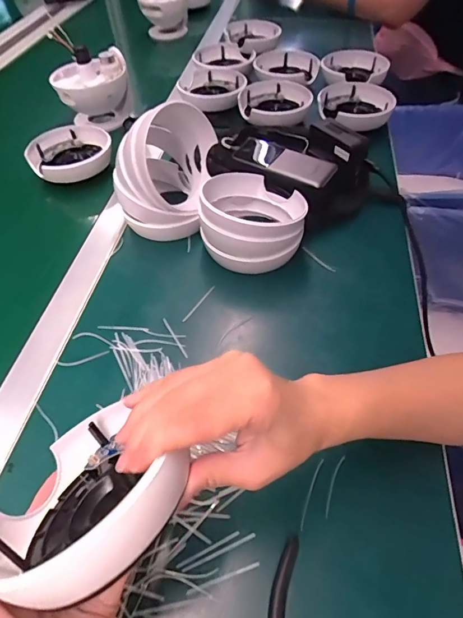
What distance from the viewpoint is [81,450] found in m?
0.261

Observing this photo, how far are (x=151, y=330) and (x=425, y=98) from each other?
136.6 centimetres

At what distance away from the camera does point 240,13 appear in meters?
1.242

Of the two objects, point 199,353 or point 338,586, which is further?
point 199,353

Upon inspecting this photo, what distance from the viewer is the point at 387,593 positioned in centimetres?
26.2

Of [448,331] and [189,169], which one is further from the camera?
[448,331]

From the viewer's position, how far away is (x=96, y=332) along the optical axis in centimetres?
40.4

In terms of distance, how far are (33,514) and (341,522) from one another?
203 mm

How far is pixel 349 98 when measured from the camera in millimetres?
666

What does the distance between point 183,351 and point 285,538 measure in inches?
7.10

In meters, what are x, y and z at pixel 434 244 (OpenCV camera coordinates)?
(0.403, -0.129, 0.795)

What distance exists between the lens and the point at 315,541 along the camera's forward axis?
11.11 inches

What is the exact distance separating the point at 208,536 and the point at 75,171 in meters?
0.490

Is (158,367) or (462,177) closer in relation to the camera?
(158,367)

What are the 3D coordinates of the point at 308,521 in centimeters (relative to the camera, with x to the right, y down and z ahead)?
(5.5, 15.2, 28.7)

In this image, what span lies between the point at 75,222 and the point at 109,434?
75.4cm

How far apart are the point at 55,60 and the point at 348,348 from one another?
0.816 meters

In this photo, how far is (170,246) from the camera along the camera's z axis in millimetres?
488

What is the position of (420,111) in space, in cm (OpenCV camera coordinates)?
(50.8, -53.1, 107.6)

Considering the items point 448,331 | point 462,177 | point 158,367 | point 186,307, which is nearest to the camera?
point 158,367

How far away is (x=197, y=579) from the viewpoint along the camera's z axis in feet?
0.883

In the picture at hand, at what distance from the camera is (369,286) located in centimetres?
43.5

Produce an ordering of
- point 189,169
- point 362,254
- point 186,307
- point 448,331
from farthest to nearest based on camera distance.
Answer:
1. point 448,331
2. point 189,169
3. point 362,254
4. point 186,307
